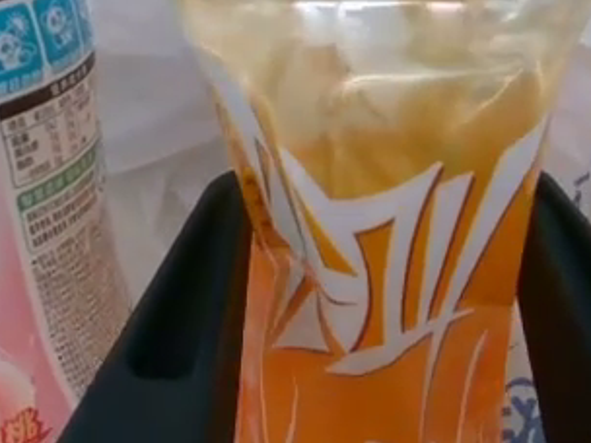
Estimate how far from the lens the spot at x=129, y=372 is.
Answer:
8.4 cm
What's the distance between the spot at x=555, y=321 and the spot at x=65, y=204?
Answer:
9.6 cm
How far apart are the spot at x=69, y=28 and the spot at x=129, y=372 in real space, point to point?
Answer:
7.1 cm
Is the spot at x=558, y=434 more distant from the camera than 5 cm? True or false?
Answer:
True
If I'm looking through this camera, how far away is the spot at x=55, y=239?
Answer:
13.3 cm
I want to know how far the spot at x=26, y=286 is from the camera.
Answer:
13.3 cm
